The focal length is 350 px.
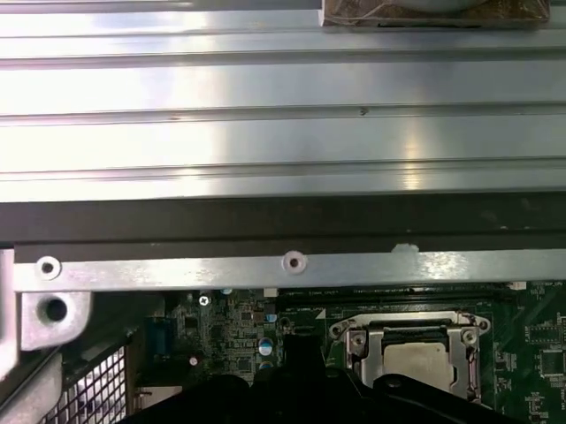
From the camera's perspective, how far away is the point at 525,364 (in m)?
0.222

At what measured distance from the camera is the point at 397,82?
252 mm

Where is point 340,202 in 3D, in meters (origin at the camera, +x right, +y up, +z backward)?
(0.012, 0.003, -0.071)

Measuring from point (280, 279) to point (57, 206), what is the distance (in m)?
0.047

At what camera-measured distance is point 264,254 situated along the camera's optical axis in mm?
71

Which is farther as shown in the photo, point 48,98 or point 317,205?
point 48,98

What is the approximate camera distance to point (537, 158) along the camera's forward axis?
0.837 feet

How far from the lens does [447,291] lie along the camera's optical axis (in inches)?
8.67

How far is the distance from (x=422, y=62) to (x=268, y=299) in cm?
20.0

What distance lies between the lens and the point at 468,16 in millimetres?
243

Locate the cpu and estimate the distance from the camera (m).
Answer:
[423, 360], 0.212 m

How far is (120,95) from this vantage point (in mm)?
247

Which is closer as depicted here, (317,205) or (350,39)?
(317,205)

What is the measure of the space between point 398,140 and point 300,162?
74 mm

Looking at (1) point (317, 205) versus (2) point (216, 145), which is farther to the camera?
(2) point (216, 145)

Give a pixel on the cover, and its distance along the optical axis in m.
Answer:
[363, 340], 0.215 m

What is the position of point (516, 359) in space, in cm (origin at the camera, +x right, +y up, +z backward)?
(15.1, -9.2, -22.2)

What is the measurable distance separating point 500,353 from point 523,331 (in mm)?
21

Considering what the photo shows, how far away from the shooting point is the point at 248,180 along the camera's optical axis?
25.4 centimetres
